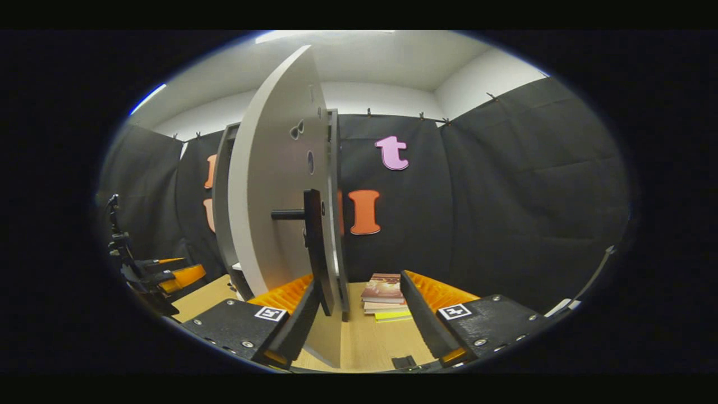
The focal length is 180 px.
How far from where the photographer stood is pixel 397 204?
925mm

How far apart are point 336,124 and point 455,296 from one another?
0.434 m

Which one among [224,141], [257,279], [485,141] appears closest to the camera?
[257,279]

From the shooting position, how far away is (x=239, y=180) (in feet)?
0.293

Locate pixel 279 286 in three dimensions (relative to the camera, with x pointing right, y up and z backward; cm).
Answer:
(-6.2, -6.9, -11.5)

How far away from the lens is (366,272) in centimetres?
87.4

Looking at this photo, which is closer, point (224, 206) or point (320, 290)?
point (320, 290)

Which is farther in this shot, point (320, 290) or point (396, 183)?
point (396, 183)

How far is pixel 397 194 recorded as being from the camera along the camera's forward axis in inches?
36.65

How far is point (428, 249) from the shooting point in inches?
36.90

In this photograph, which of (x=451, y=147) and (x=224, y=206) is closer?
(x=224, y=206)

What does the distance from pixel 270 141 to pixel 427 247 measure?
987 millimetres

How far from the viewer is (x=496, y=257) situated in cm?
67.4

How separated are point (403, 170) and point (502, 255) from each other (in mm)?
744

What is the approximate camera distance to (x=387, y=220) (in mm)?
906

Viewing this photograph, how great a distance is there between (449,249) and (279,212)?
1073 mm

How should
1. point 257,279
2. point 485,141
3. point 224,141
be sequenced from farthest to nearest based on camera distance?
1. point 485,141
2. point 224,141
3. point 257,279

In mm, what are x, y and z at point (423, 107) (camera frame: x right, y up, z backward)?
(713, 1270, -1653)

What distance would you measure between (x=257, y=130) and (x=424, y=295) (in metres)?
0.165

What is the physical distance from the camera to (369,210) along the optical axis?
0.883 meters

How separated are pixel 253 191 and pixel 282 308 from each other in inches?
3.25

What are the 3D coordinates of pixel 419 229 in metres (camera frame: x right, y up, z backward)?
(0.327, -0.141, -0.935)

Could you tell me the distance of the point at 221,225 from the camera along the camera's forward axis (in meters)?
0.472
